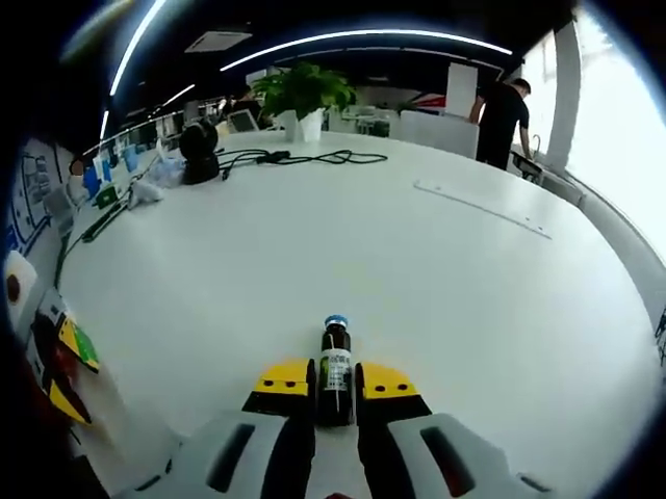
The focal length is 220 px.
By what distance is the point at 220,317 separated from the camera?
5.66 inches

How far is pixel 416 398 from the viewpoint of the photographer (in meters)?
0.07

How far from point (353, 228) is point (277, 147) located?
56.7 centimetres

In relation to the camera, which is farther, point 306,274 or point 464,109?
point 464,109

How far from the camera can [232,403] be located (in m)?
0.10

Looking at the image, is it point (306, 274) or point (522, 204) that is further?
point (522, 204)

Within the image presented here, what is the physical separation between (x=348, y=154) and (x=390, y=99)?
5.45m

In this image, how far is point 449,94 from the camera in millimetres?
3668

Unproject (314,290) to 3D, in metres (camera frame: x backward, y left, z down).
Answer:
(-0.173, 0.023, 0.029)

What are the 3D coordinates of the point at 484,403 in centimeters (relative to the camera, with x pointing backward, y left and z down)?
(-9.4, -9.1, 9.7)

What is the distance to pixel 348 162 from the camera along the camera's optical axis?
47.7 cm

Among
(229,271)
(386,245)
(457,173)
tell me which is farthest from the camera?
(457,173)

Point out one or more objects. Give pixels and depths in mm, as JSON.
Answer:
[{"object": "medicine bottle", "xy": [335, 364], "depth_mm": 102}]

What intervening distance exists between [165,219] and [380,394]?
37.2 centimetres

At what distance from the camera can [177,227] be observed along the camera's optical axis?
0.808ft

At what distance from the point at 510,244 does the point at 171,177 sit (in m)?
0.69

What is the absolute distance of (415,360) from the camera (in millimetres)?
126

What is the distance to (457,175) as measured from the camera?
0.48 m
